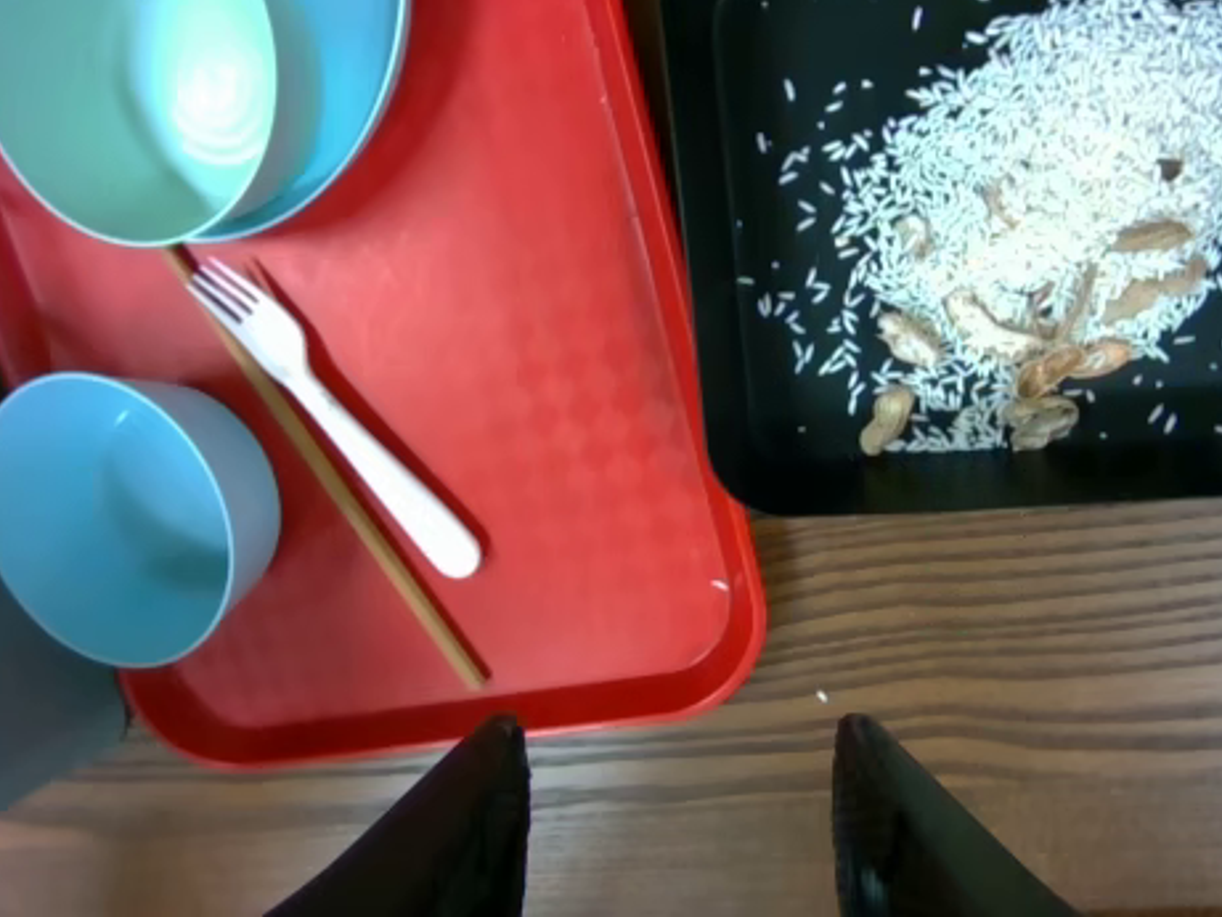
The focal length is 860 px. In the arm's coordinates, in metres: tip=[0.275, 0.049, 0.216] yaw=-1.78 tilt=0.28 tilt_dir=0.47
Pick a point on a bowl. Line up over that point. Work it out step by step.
Bowl: at (123, 478)
Spot straight below the gripper: (792, 409)
Offset right in the picture ≈ -0.290 m
Offset up in the picture ≈ -0.042 m
Picture right, in the arm's axes = (cos(yaw), sin(yaw)) = (cos(-1.78), sin(-1.78)) = (-0.208, -0.978)
Picture up, in the arm's axes = (-sin(yaw), cos(yaw)) = (0.978, -0.208)
Move = offset right × picture right + offset up × picture up = -0.290 × (-0.208, -0.978) + (-0.042) × (0.978, -0.208) = (0.019, 0.292) m
Target = tip + move = (0.275, 0.049) + (0.019, 0.292) = (0.294, 0.341) m
Length of the move = √(0.019² + 0.292²) = 0.293 m
Lined up to begin with (within 0.02 m)? 0.293 ≥ 0.02, so no
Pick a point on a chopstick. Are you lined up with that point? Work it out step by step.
Chopstick: at (353, 507)
Spot straight below the gripper: (792, 409)
Offset right in the picture ≈ -0.177 m
Offset up in the picture ≈ -0.048 m
Picture right, in the arm's axes = (cos(yaw), sin(yaw)) = (cos(-1.78), sin(-1.78)) = (-0.208, -0.978)
Picture up, in the arm's axes = (-sin(yaw), cos(yaw)) = (0.978, -0.208)
Move = offset right × picture right + offset up × picture up = -0.177 × (-0.208, -0.978) + (-0.048) × (0.978, -0.208) = (-0.010, 0.183) m
Target = tip + move = (0.275, 0.049) + (-0.010, 0.183) = (0.265, 0.232) m
Length of the move = √((-0.010)² + 0.183²) = 0.183 m
Lined up (within 0.02 m)? 0.183 ≥ 0.02, so no
